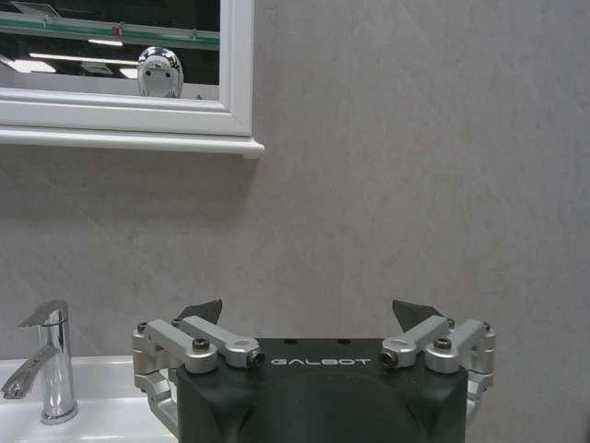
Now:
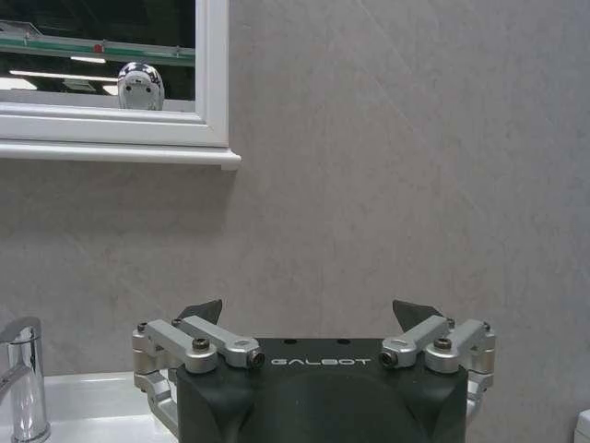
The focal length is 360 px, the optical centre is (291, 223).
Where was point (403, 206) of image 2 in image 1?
[425, 197]
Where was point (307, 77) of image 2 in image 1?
[331, 64]
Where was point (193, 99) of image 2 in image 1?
[212, 84]
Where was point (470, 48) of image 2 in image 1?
[502, 34]
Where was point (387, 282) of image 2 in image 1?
[407, 274]
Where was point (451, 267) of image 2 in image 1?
[472, 260]
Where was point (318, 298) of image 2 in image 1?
[337, 288]
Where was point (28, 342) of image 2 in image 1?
[56, 325]
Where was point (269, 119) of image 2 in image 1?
[292, 107]
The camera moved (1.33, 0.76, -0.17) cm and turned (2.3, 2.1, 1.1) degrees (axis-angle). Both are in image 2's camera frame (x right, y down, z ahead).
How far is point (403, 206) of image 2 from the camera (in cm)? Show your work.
Match in image 1: (425, 197)
Lens distortion: small
Without the rotation = (425, 197) rotated by (-2.3, -2.1, -1.1) degrees = (410, 209)
Shift in x = 410 − 403 = 7 px, too small to triangulate
Estimated depth ≈ 69.5 cm
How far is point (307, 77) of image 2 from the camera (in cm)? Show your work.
Match in image 1: (331, 64)
Lens distortion: small
Without the rotation = (331, 64) rotated by (-2.3, -2.1, -1.1) degrees = (314, 81)
Shift in x = 314 − 307 = 7 px, too small to triangulate
Estimated depth ≈ 64.5 cm
